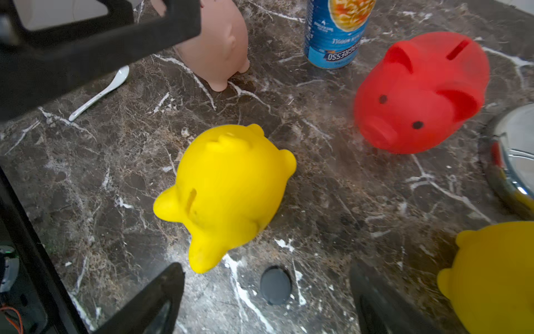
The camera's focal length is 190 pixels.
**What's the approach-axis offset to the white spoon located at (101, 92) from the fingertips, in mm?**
271 millimeters from the fingertips.

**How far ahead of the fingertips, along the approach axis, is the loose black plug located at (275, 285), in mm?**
About 66 millimeters.

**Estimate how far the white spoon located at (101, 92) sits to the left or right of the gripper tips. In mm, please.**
It's 283 millimeters left.

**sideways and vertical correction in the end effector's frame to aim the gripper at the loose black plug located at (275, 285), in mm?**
You'd move 10 millimeters right and 112 millimeters down.

